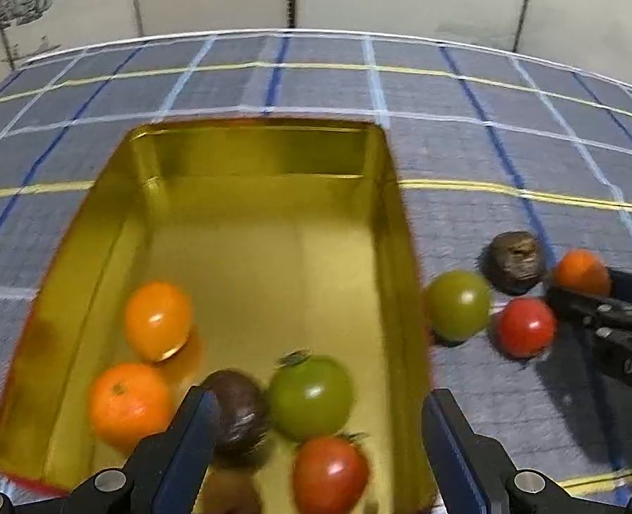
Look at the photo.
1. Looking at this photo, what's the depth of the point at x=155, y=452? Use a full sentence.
The picture puts the point at x=155, y=452 at a depth of 80 mm.
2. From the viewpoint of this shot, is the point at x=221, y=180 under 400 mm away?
yes
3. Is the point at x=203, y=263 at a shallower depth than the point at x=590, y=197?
yes
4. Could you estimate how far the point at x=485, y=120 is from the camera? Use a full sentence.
The point at x=485, y=120 lies at roughly 385 mm from the camera.
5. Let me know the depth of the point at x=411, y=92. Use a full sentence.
The point at x=411, y=92 appears at a camera distance of 417 mm.
